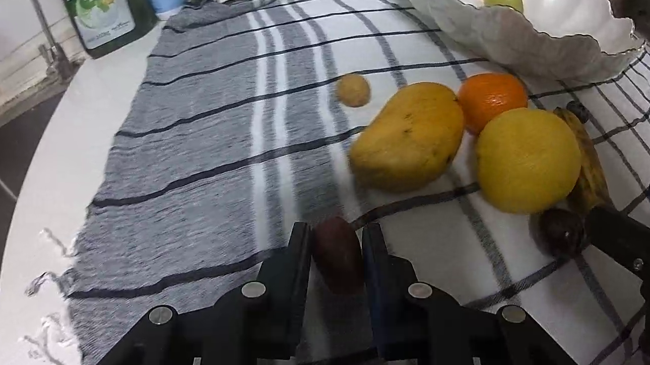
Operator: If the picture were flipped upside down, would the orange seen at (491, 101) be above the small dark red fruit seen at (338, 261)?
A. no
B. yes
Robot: A
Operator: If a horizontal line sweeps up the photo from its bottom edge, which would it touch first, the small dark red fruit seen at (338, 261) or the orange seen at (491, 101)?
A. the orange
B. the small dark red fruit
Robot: B
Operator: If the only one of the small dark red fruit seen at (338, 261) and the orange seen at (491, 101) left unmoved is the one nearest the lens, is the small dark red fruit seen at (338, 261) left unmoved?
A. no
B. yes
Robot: B
